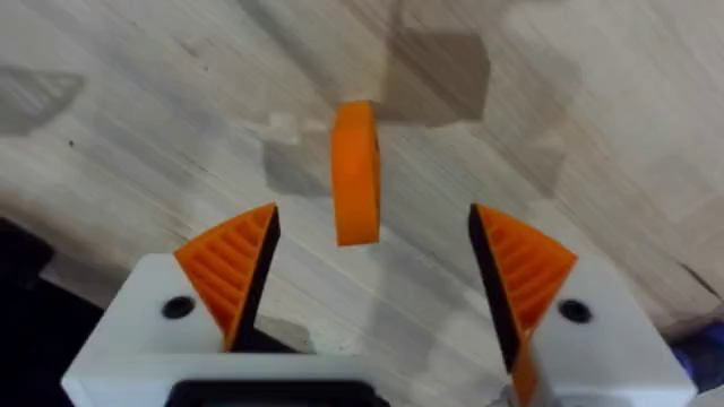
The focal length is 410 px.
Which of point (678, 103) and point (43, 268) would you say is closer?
point (678, 103)

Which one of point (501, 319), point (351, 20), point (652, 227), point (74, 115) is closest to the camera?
point (501, 319)

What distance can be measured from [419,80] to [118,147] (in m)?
0.20

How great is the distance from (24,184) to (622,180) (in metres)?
0.40

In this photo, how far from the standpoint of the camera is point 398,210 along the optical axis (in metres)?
0.29

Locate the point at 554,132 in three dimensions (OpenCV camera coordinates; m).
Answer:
(0.116, -0.040, 0.254)

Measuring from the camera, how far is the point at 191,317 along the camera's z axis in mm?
141

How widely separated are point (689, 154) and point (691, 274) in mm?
108

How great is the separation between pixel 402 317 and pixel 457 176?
0.14m

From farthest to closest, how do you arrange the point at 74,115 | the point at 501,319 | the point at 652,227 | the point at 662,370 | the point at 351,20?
the point at 652,227 > the point at 74,115 > the point at 351,20 > the point at 501,319 > the point at 662,370

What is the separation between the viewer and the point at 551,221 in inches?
11.39

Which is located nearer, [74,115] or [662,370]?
[662,370]

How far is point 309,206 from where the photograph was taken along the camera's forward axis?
287mm

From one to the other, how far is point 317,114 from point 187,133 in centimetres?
8.4

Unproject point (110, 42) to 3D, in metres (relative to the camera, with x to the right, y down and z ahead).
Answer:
(-0.144, -0.087, 0.232)

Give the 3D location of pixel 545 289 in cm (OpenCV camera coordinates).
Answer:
(6.8, 3.5, 15.8)

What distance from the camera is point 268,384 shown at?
0.374 feet

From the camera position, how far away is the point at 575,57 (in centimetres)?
23.0

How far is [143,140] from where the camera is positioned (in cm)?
26.3

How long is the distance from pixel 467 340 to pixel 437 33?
0.26 meters

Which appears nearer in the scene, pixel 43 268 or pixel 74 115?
pixel 74 115

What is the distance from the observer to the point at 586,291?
0.15 meters

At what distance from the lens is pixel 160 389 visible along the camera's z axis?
0.391ft
